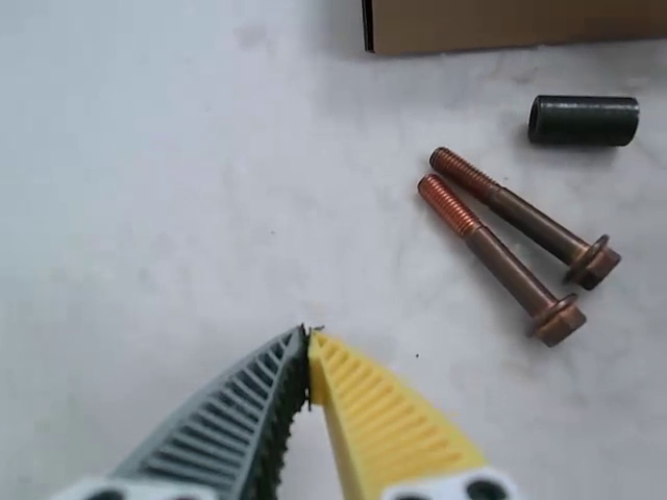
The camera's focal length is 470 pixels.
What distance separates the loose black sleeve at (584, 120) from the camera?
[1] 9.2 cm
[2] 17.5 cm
2
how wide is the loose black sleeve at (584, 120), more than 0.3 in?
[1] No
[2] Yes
2
